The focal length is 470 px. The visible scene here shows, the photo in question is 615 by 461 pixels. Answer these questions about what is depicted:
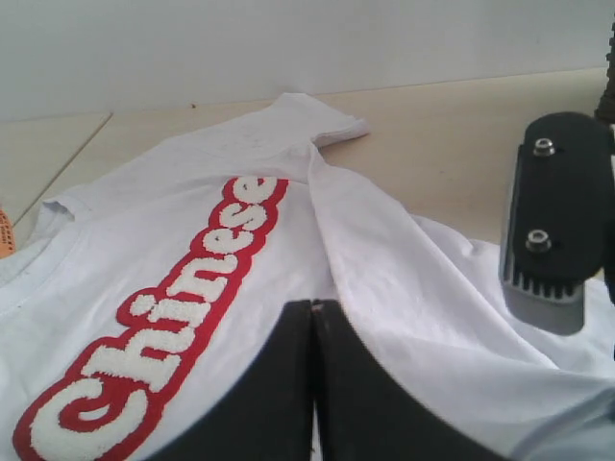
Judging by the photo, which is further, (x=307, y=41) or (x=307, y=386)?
(x=307, y=41)

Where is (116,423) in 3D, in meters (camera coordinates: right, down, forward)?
(-0.105, 0.119, 0.266)

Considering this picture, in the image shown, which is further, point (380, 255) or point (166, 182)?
point (166, 182)

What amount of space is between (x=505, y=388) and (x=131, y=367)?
0.725ft

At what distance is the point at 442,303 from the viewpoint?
0.306 m

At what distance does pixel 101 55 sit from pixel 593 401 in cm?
65.4

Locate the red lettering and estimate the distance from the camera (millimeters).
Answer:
(168, 351), 304 millimeters

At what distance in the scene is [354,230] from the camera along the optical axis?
0.380m

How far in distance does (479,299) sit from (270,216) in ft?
0.615

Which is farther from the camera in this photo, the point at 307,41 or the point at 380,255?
the point at 307,41

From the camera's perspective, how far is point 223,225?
41.2cm

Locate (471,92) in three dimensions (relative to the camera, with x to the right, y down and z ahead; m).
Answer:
(0.211, -0.149, 0.608)

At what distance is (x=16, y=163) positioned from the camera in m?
0.585

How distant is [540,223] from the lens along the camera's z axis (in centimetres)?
12.2

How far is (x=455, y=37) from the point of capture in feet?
1.997

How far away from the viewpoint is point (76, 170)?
21.78 inches

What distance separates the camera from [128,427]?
0.861 feet

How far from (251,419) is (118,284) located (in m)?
0.326
